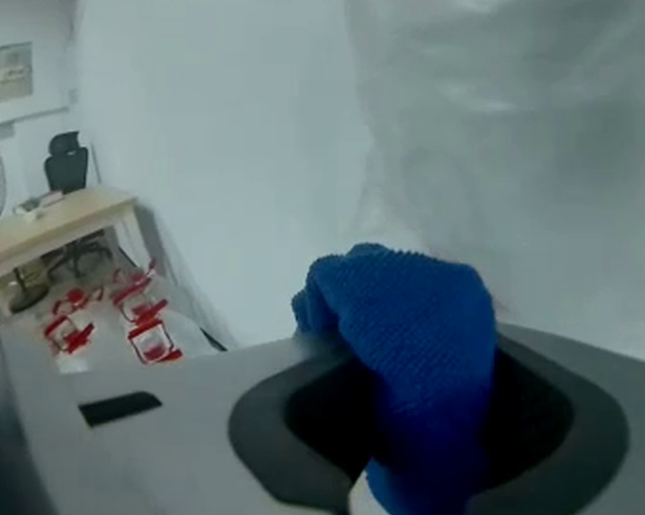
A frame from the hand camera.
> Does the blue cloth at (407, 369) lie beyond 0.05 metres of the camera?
Yes.
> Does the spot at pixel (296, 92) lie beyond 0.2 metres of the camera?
Yes.
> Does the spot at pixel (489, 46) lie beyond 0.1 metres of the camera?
Yes.
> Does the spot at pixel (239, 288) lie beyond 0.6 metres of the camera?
Yes.
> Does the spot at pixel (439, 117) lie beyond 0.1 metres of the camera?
Yes.
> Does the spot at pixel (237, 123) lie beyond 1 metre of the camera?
No.
